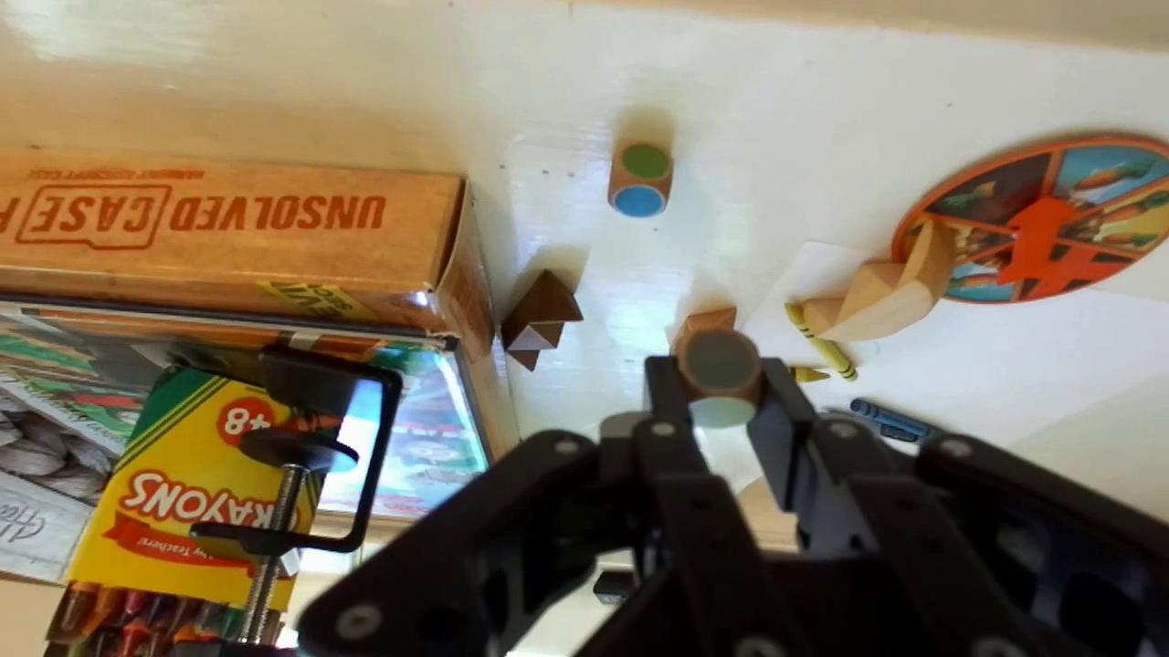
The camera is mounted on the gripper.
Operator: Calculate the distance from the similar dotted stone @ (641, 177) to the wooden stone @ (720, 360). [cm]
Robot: 8.5 cm
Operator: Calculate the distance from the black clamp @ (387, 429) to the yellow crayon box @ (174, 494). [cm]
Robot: 8.4 cm
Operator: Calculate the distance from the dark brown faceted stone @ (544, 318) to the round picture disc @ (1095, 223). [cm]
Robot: 21.5 cm
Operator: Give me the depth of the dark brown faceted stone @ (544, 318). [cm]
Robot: 30.1 cm
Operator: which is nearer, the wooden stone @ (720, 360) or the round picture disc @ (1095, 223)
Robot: the wooden stone
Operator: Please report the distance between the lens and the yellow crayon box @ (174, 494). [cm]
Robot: 25.5 cm
